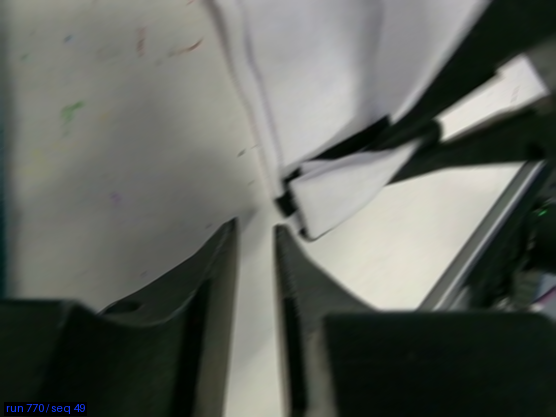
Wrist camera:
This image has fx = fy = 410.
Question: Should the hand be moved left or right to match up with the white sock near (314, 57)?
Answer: Right

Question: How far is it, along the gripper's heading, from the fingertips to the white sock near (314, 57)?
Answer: ~7.0 cm

